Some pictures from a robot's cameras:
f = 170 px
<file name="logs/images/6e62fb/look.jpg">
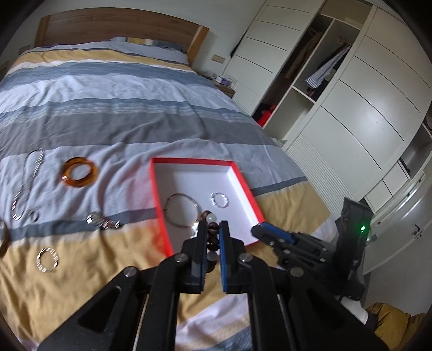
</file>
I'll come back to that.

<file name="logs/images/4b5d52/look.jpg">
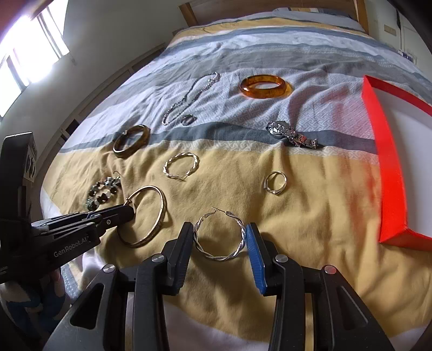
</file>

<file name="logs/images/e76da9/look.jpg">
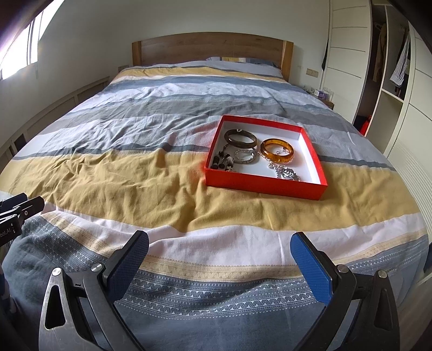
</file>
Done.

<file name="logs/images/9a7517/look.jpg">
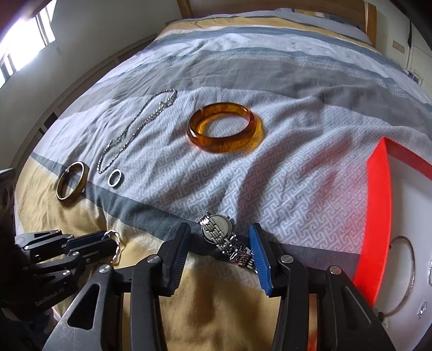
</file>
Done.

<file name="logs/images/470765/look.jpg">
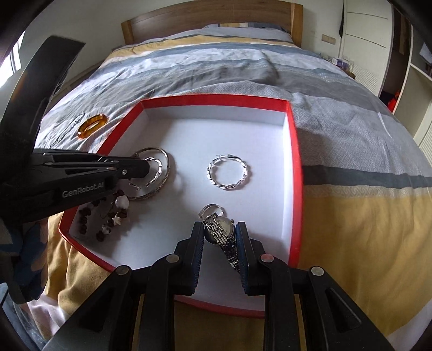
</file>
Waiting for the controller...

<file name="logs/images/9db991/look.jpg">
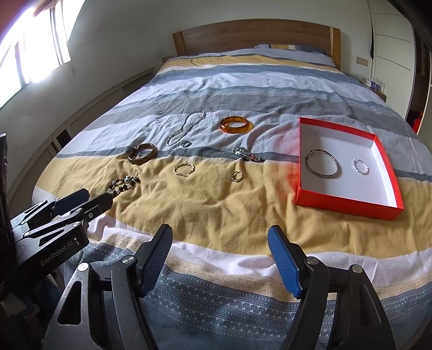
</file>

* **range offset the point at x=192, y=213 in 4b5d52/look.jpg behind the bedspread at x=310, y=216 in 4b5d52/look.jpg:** 2.7 cm
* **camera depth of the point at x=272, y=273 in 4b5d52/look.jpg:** 7.0 cm
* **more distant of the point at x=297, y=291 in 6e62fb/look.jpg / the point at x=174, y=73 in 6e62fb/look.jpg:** the point at x=174, y=73 in 6e62fb/look.jpg
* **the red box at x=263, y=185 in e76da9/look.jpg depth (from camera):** 25.0 cm
